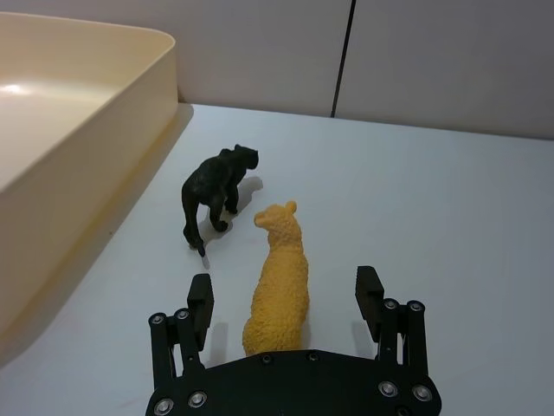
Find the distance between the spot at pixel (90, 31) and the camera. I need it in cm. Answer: about 36.5 cm
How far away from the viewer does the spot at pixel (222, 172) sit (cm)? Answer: about 23.8 cm
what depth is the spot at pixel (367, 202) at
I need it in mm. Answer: about 300 mm
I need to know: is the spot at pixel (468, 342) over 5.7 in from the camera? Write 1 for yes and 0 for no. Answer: 1
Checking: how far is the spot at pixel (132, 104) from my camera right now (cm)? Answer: about 26.1 cm
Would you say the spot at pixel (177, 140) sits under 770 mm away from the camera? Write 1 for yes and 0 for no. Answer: 1
